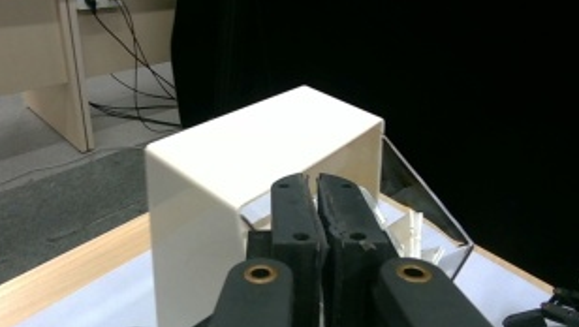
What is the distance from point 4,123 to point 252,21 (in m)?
1.240

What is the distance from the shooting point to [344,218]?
0.088 m

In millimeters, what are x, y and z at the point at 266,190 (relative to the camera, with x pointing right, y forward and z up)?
(-11, 186, -13)

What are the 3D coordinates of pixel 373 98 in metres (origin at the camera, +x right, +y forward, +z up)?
(0.245, 1.214, 0.190)

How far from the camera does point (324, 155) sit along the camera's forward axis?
0.219 meters

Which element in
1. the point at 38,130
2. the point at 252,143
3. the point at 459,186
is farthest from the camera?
the point at 38,130

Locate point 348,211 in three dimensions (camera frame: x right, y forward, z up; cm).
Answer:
(1.3, 9.2, -1.1)

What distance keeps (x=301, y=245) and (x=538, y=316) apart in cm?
45.9

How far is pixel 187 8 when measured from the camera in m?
1.442

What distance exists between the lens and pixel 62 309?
38.9cm

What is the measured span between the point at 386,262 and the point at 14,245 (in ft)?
4.879

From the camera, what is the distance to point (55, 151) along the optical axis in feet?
5.512

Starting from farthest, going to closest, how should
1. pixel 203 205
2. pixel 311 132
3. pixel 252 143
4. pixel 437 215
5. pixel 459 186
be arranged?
pixel 459 186, pixel 437 215, pixel 311 132, pixel 252 143, pixel 203 205

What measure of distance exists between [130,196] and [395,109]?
1001 mm

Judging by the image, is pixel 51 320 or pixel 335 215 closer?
pixel 335 215

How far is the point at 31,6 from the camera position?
132.3 centimetres

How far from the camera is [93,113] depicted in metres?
1.952

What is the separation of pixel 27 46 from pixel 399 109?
124.2 cm

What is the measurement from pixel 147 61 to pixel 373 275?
1801mm

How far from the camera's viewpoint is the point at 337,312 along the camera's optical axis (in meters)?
0.080

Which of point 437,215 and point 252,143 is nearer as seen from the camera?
point 252,143

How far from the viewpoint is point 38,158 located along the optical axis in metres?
1.624

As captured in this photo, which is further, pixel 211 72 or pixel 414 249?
pixel 211 72
